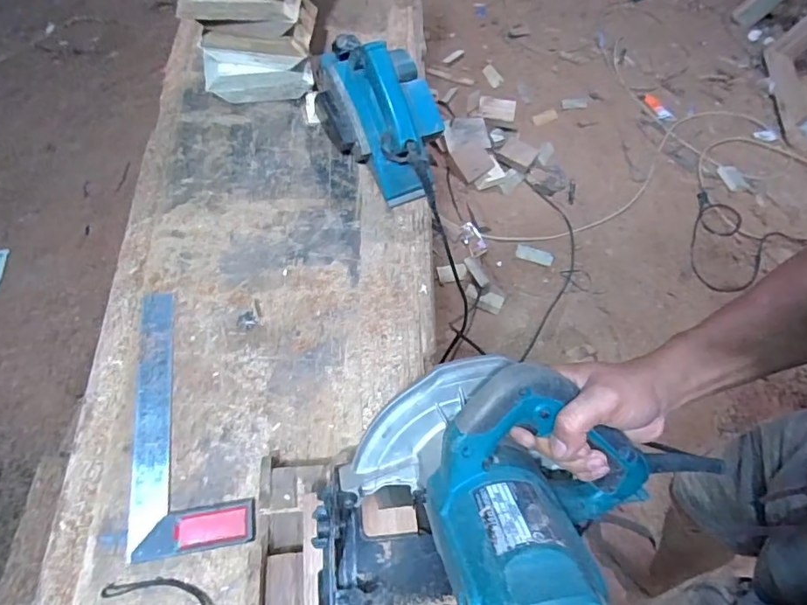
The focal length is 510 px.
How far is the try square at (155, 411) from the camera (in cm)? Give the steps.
Edges: (170, 294), (169, 557)
Actual size ≈ 30.0 cm
Apparent size = √((170 - 169)² + (557 - 294)²) = 263 px
Distance = focal length · actual size / apparent size = 510 · 30.0 / 263 = 58.2 cm
